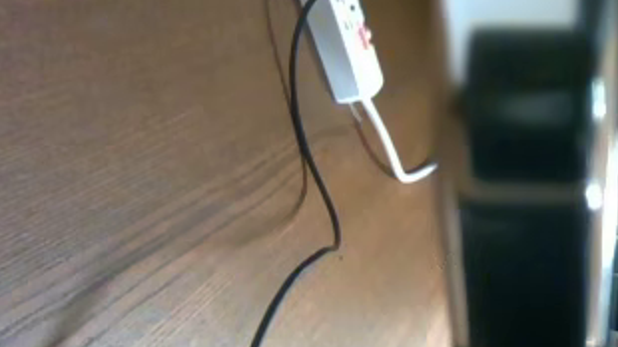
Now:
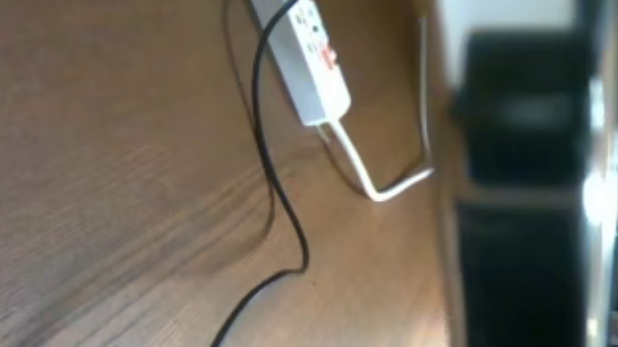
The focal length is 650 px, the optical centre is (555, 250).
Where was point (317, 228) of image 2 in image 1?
[347, 204]
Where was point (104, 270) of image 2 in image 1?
[144, 229]
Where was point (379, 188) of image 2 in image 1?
[407, 169]
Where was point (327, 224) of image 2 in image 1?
[356, 201]
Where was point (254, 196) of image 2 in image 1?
[287, 168]
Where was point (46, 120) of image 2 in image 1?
[95, 80]
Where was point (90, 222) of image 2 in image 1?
[132, 182]
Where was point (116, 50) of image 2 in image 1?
[163, 17]
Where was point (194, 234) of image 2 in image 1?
[229, 201]
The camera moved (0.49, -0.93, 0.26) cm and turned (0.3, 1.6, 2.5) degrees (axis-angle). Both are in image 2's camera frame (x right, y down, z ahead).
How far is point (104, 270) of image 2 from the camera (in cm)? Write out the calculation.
In image 1: (144, 229)
Lens distortion: small
Corrected for the turn = (144, 229) rotated by (-0.3, -1.6, -2.5) degrees = (118, 251)
Parallax in y = 251 - 270 = -19 px
Pixels from centre = 251 - 250 = 1 px
Depth = (focal length * move down - pixels from centre * move ahead) / parallax = (650 * (-0.93) - 1 * 0.26) / (-19) = (-604.5 - 0.26) / (-19) = -604.76 / (-19) = 31.8 cm
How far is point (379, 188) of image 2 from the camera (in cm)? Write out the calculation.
In image 1: (407, 169)
Lens distortion: small
Corrected for the turn = (407, 169) rotated by (-0.3, -1.6, -2.5) degrees = (385, 179)
Parallax in y = 179 - 188 = -9 px, too small to triangulate
Depth by eye ≈ 66.2 cm
